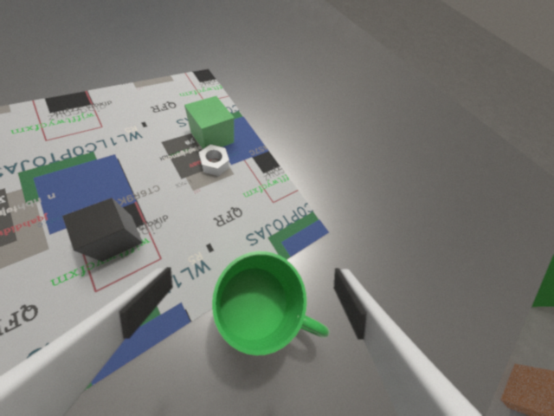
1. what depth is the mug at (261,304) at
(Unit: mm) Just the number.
250
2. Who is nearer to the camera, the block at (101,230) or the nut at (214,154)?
block
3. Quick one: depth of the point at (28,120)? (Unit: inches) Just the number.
11.9
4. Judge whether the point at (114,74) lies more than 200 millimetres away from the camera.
yes
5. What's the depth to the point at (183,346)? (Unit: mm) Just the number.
223
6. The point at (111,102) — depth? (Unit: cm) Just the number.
34.4
